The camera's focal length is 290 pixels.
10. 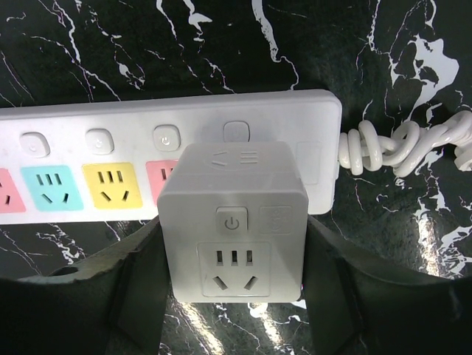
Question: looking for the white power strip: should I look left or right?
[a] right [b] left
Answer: [b] left

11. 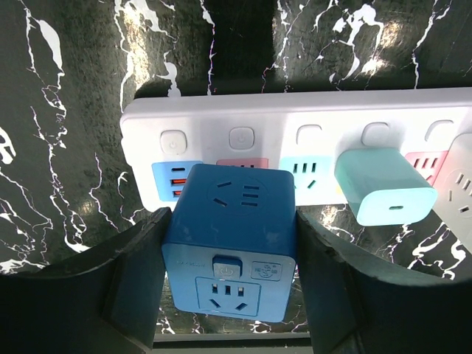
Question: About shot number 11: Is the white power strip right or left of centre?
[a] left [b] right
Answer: [b] right

